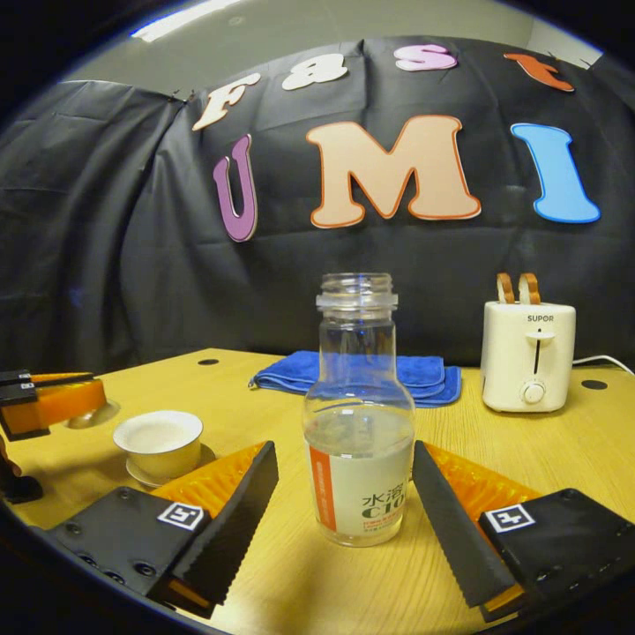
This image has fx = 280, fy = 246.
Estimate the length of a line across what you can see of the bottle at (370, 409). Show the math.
Physical span ≈ 5.2 cm
Edges: (304, 408), (414, 411)
Apparent span = √((414 − 304)² + (411 − 408)²) = 110 px
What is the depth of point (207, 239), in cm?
75.5
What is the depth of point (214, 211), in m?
0.73
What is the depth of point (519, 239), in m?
0.48
